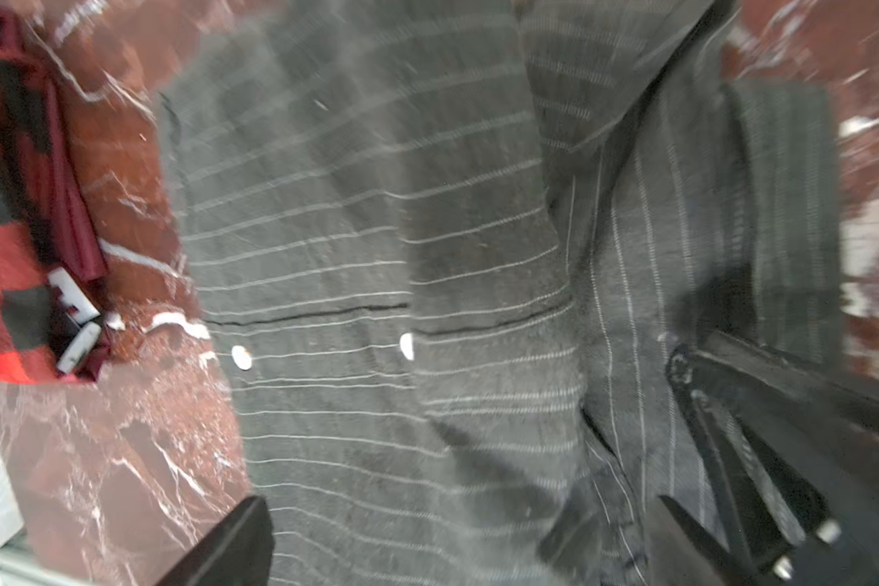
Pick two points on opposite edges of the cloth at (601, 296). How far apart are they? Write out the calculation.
True size: about 26.4 cm
Edges: (201, 301), (837, 294)
Size in the image = sqrt((837 - 201)^2 + (301 - 294)^2) = 636 px
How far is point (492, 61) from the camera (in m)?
0.12
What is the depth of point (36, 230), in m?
0.29
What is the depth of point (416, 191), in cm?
12.0
